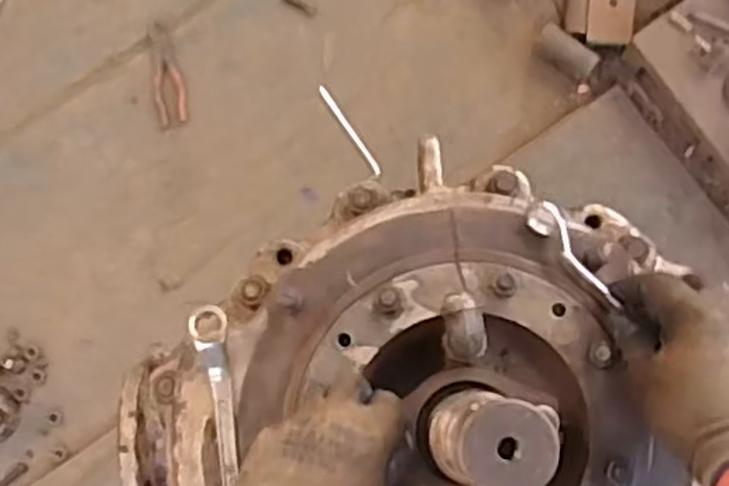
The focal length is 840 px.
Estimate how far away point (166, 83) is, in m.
1.419
